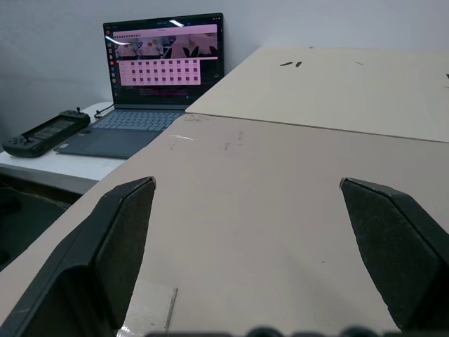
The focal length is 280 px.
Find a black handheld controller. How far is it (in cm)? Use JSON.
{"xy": [45, 133], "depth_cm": 67.2}
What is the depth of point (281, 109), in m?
0.360
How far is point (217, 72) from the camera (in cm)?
69.5
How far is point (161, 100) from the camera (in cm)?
76.6
